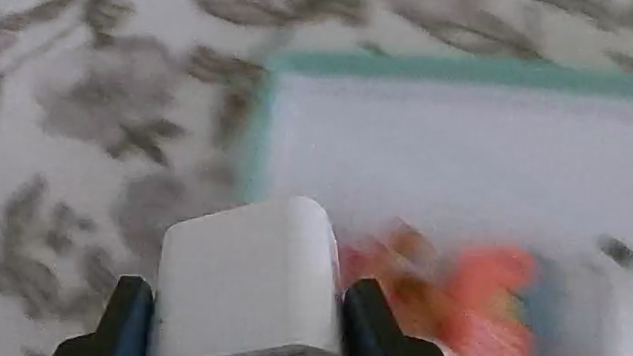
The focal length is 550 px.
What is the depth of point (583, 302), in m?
0.157
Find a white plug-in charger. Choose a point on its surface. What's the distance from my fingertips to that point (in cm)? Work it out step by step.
Where the fingertips would meet: at (246, 297), depth ≈ 12.9 cm
White plug-in charger: at (245, 276), depth ≈ 11.1 cm
Forward = object depth - fingertip depth = 11.1 - 12.9 = -1.8 cm
Right of the fingertips ≈ 0.0 cm
Down from the fingertips ≈ -1.0 cm
Distance = √(forward² + right² + down²) = √((-1.8)² + 0.0² + (-1.0)²) = 2.1 cm
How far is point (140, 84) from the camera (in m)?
0.251
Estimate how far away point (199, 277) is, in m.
0.113
